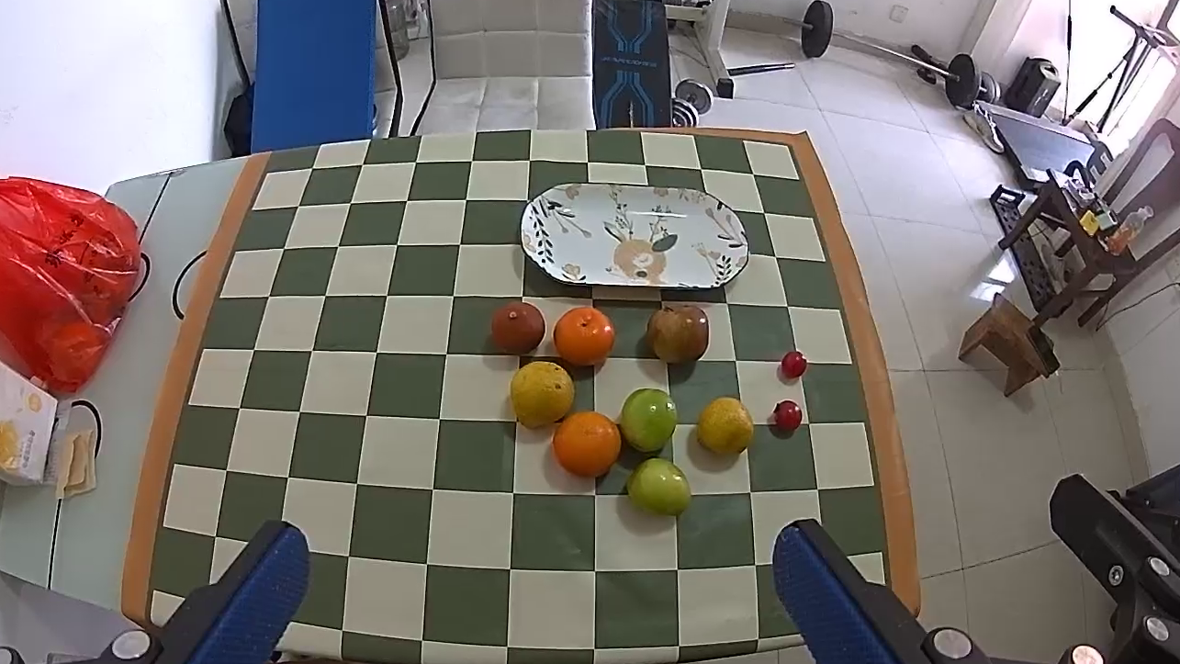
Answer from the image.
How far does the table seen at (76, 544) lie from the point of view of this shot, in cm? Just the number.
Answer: 48.7
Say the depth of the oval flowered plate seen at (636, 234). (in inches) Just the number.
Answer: 26.4
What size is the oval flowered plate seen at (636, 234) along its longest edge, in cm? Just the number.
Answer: 28.1
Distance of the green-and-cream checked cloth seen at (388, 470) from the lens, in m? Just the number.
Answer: 0.545
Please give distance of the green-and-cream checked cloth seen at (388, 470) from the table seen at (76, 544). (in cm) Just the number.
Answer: 43.5
